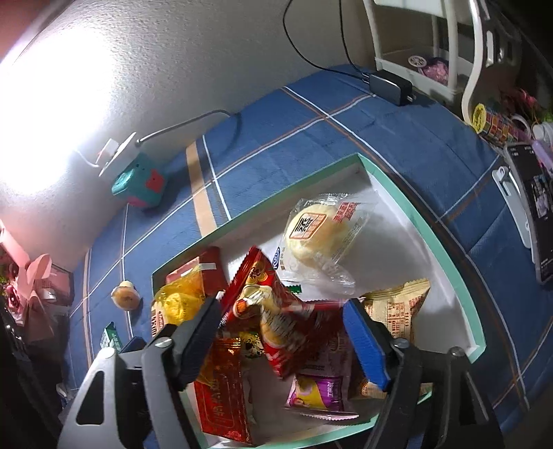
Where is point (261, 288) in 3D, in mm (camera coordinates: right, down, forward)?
(-13, 32, 146)

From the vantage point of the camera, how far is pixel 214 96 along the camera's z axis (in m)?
0.332

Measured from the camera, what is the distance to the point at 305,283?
16.2 centimetres

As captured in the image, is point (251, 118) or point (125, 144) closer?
point (125, 144)

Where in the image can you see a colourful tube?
[494, 122]

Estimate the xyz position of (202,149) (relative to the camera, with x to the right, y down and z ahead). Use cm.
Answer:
(-14.8, -17.8, 36.0)

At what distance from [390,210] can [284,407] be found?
223 mm

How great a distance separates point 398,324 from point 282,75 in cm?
46.8

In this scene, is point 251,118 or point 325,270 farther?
point 251,118

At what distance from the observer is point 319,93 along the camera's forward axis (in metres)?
0.319

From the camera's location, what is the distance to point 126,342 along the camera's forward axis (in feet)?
0.839

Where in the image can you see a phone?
(537, 204)

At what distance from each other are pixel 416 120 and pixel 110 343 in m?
0.597

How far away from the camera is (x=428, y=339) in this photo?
14.0cm

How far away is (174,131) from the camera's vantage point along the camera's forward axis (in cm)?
35.3

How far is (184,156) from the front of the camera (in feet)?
1.242

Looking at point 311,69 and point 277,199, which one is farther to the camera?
point 311,69

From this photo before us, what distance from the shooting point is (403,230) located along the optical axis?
185mm

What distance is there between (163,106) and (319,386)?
47.2 cm
